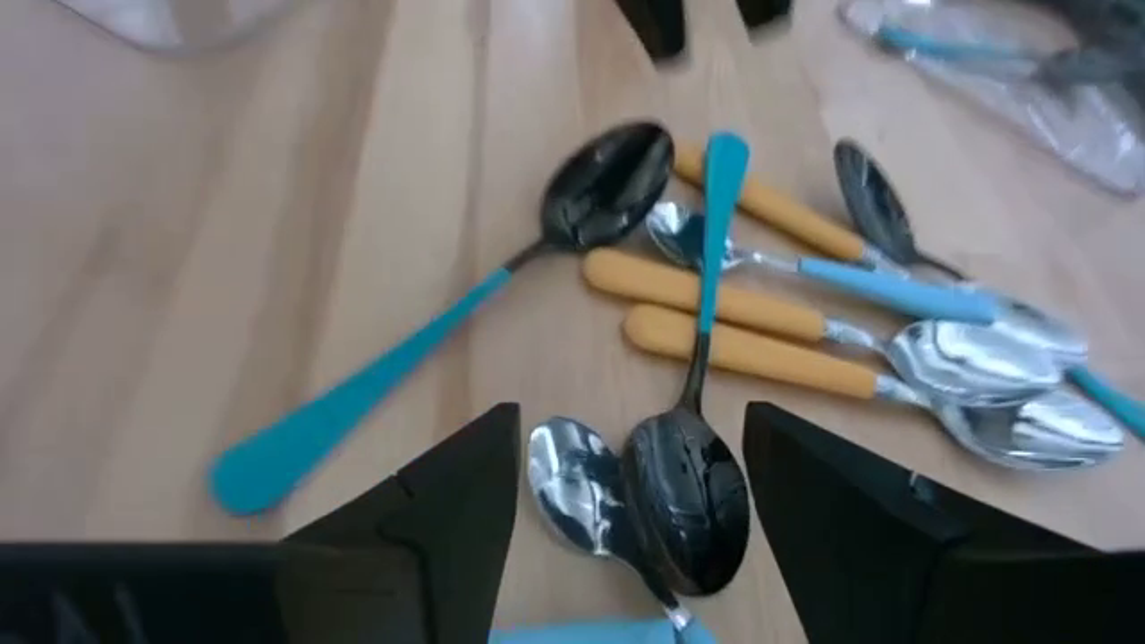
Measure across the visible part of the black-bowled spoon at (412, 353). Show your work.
Physical size ≈ 19.7 cm
Edge pixels: (228, 511), (668, 136)
Apparent size = sqrt((668 - 228)^2 + (511 - 136)^2) = 578 px
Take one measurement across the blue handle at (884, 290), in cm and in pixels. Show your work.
Physical size ≈ 8.6 cm
Edge pixels: (800, 273), (996, 314)
Apparent size = sqrt((996 - 800)^2 + (314 - 273)^2) = 200 px
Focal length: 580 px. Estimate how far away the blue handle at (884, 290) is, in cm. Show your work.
Distance = focal length * physical size / apparent size = 580 * 8.6 / 200 = 24.9 cm
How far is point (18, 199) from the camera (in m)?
0.18
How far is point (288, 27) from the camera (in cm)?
25.8
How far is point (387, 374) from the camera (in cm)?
18.0
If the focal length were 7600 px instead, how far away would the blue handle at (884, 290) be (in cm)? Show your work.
Distance = focal length * physical size / apparent size = 7600 * 8.6 / 200 = 326.8 cm
